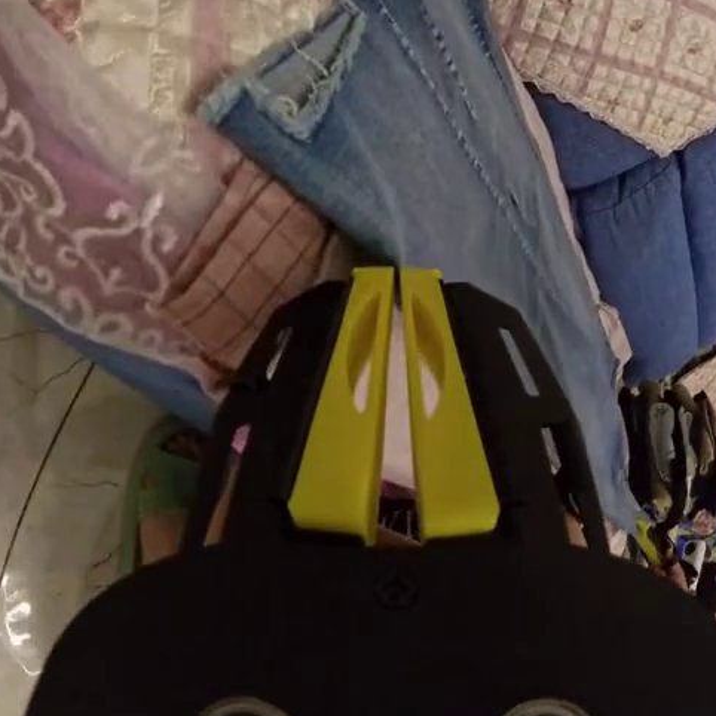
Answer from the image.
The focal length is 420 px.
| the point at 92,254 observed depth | 8.4 inches |
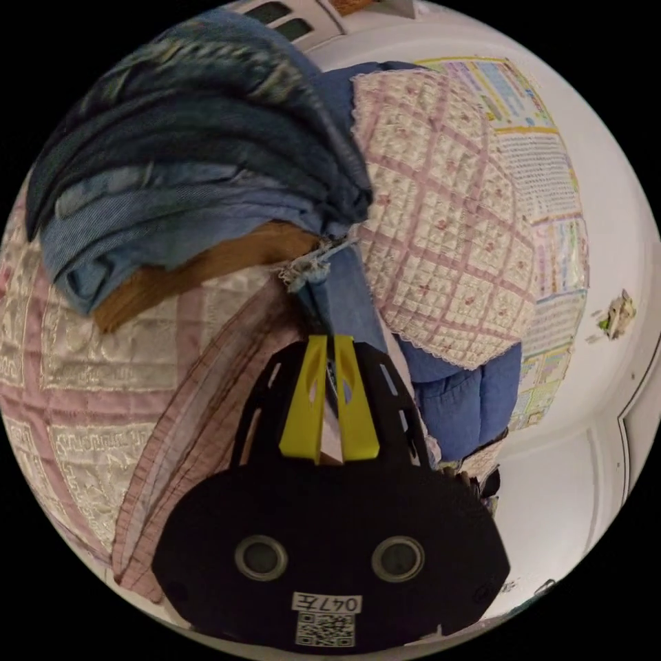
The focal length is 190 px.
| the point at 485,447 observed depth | 56.3 inches |
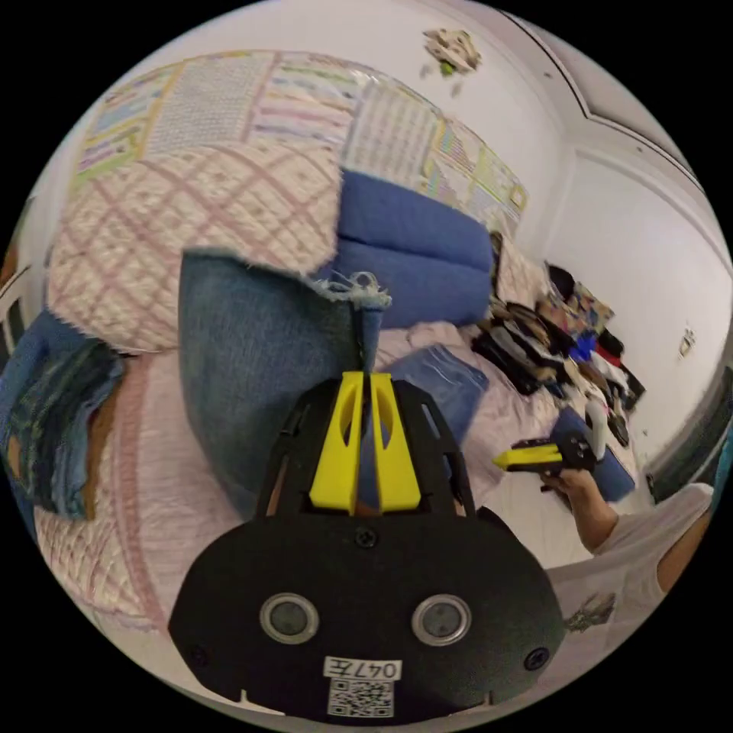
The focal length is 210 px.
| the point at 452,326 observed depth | 49.7 inches |
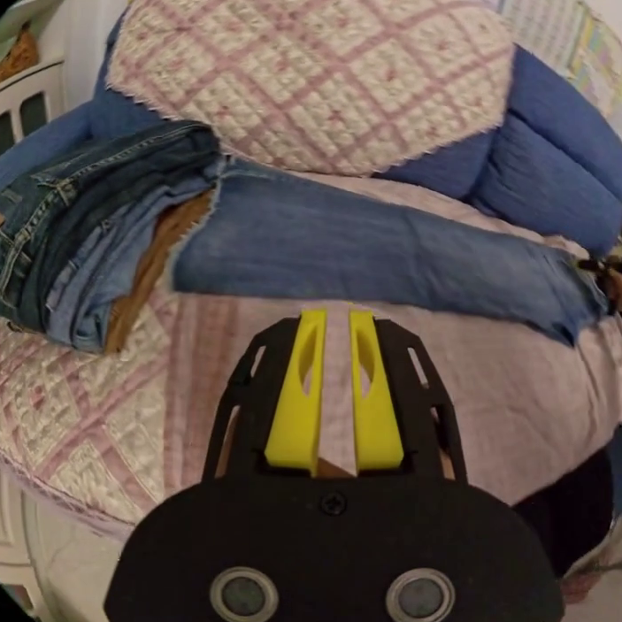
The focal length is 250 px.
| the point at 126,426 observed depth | 11.3 inches |
